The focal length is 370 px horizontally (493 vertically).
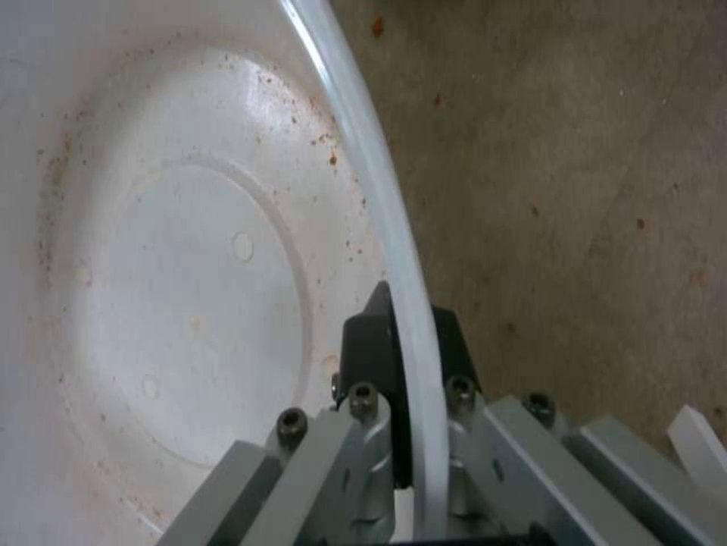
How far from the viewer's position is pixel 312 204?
16.9 centimetres

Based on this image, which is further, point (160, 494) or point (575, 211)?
point (575, 211)

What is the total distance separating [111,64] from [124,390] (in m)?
0.124

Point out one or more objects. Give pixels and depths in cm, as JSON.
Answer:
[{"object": "white container", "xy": [167, 287], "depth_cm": 18.7}]

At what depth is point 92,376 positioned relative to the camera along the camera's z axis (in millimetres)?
197

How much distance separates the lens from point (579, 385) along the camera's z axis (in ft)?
2.138

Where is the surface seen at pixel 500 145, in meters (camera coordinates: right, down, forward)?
(0.239, -0.165, 0.644)

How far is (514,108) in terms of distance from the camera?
2.074 feet

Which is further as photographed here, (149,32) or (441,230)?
(441,230)

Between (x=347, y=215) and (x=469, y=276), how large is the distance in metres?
0.548

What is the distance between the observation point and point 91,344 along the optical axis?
19.5cm

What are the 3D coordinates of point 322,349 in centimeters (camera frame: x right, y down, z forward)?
(-2.0, 2.8, 17.8)

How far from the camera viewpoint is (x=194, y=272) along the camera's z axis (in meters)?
0.183

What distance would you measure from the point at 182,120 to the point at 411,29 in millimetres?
583

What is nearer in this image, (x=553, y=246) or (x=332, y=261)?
(x=332, y=261)

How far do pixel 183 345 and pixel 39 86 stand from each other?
0.344ft

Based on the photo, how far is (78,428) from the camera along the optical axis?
0.649 feet

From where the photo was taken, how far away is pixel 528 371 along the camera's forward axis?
26.27 inches
